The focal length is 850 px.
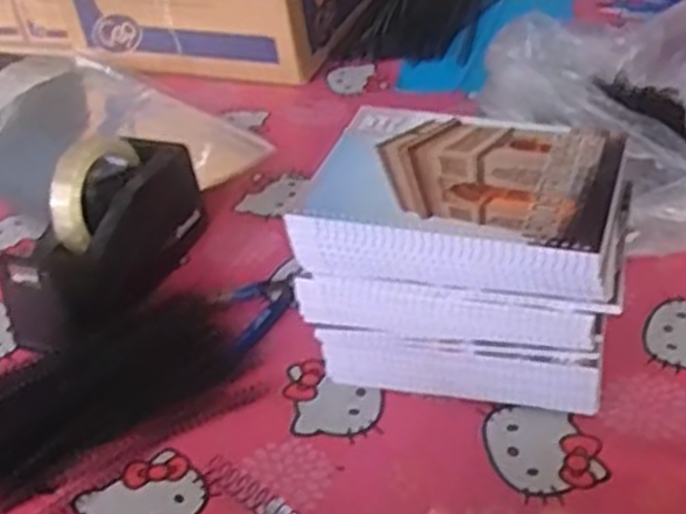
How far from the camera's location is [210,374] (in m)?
0.656

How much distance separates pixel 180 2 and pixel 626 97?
22.22 inches

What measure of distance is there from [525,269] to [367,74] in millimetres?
630

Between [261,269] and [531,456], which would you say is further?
[261,269]

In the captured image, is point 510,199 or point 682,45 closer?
point 510,199

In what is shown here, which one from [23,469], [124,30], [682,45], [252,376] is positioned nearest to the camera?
[23,469]

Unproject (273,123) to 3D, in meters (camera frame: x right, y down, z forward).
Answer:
(-0.082, -0.159, 1.023)

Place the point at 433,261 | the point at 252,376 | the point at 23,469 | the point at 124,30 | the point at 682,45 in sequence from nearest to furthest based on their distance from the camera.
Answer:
the point at 433,261, the point at 23,469, the point at 252,376, the point at 682,45, the point at 124,30

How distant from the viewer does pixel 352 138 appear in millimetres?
623

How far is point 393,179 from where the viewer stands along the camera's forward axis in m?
0.568

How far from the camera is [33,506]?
1.898 ft

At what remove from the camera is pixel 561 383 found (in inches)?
22.76

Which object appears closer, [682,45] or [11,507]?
[11,507]

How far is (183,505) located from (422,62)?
698 mm

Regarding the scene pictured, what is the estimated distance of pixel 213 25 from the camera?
3.530 feet

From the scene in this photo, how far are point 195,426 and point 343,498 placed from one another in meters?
0.128

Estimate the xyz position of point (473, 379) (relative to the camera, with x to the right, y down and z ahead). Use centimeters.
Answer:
(9.4, 8.8, 60.2)

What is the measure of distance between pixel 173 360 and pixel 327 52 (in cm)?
58.9

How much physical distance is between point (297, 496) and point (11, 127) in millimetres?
760

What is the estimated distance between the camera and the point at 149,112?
42.42 inches

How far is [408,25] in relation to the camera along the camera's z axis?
113.7cm

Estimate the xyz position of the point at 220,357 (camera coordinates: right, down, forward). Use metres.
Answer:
(-0.096, 0.079, 0.667)

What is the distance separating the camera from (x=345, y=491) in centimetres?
56.4
